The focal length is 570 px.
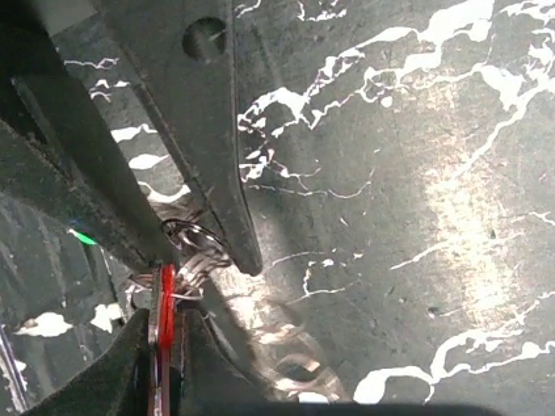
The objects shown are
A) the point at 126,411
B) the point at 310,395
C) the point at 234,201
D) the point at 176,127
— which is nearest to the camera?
the point at 126,411

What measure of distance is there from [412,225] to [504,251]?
0.039 m

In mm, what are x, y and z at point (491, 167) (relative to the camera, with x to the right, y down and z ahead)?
(86, -16, 250)

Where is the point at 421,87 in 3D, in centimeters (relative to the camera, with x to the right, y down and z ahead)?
(5.8, -4.9, 25.0)

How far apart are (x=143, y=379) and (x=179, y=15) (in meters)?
0.061

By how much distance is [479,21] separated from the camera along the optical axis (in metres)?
0.245

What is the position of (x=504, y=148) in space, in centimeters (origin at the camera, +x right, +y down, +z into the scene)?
(9.1, -2.3, 24.9)

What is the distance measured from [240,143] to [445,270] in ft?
0.345

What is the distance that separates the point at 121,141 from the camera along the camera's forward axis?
264 mm

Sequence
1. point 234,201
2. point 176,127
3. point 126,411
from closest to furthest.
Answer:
point 126,411
point 176,127
point 234,201

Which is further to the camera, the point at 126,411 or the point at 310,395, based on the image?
the point at 310,395

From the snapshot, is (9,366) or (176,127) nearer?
(176,127)

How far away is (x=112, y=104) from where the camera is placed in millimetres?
262

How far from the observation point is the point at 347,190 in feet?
0.843

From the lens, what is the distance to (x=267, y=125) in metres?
0.257

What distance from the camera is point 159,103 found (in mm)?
103

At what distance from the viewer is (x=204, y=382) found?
0.294 feet

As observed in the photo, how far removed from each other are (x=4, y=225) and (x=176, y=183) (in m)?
0.096

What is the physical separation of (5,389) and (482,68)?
276 mm

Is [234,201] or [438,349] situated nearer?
[234,201]

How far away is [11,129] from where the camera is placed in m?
0.096

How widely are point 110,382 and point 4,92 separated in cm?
5.6

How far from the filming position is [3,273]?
0.916 ft
